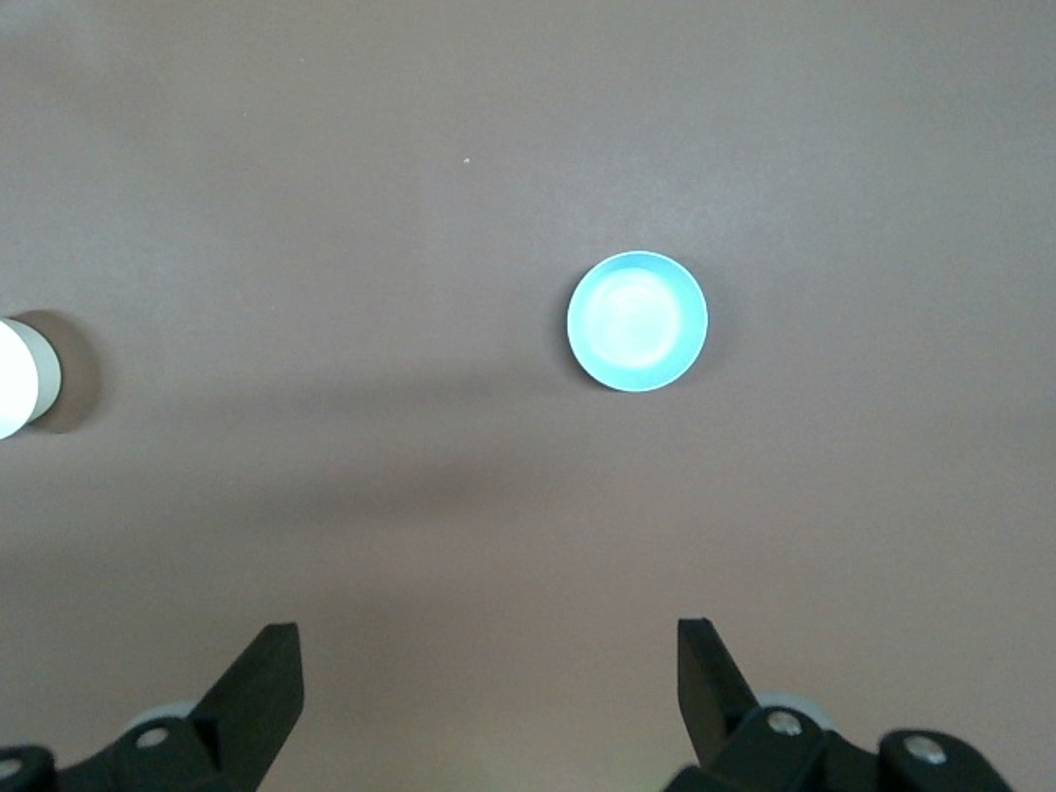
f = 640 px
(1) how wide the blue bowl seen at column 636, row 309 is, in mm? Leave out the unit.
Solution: 123
